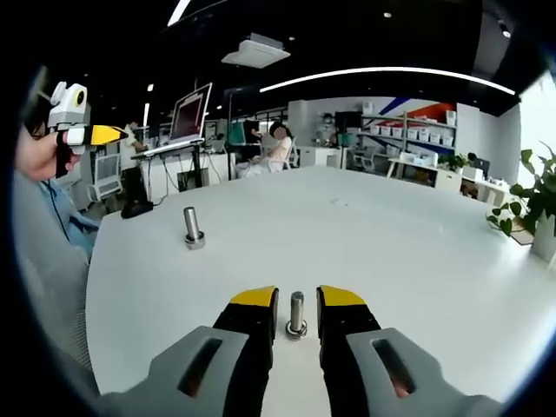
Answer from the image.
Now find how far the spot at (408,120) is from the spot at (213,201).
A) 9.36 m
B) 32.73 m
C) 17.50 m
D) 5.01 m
D
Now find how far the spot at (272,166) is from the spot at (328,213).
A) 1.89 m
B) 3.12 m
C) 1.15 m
A
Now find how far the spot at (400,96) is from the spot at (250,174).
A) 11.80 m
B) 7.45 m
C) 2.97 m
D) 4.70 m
D
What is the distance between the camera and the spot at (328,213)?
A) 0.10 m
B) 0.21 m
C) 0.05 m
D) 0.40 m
D
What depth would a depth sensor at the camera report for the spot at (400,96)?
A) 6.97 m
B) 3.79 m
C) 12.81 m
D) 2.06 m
B
